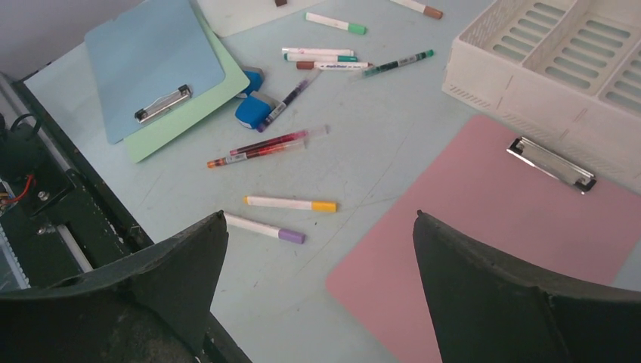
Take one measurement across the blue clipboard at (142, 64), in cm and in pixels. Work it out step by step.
True size ≈ 21.8 cm
Endpoints: (98, 89), (203, 32)
Size in pixels = √((203 − 98)² + (89 − 32)²) = 119 px
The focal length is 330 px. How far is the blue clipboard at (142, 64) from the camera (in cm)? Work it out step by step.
Distance from the camera = focal length × true size / size in pixels = 330 × 21.8 / 119 = 60.5 cm
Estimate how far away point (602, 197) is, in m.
0.367
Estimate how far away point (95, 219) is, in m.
0.456
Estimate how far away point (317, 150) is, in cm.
45.5
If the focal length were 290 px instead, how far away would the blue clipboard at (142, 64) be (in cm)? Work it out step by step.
Distance from the camera = focal length × true size / size in pixels = 290 × 21.8 / 119 = 53.1 cm
